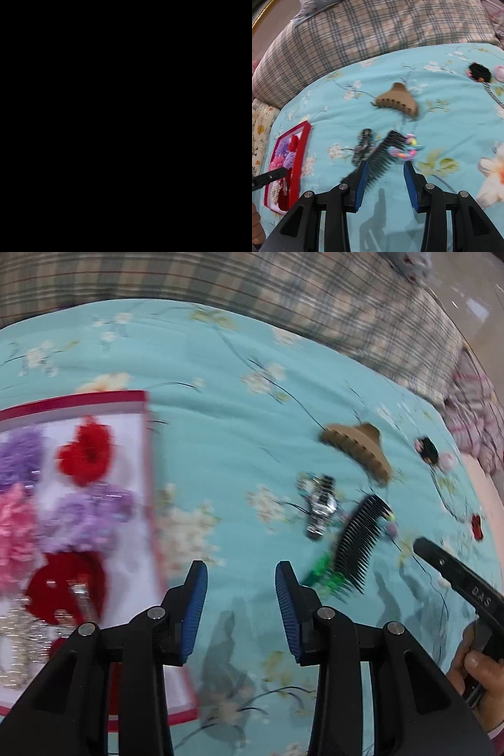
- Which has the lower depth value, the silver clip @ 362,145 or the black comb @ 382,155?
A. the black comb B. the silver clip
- A
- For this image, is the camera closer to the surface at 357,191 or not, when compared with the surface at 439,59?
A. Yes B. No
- A
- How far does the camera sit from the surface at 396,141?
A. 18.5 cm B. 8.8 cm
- A
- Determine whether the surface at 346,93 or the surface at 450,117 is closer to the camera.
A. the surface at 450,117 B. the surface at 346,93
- A
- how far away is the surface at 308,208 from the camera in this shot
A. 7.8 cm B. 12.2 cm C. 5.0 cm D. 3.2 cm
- C
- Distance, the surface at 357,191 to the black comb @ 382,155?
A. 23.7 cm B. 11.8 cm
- B
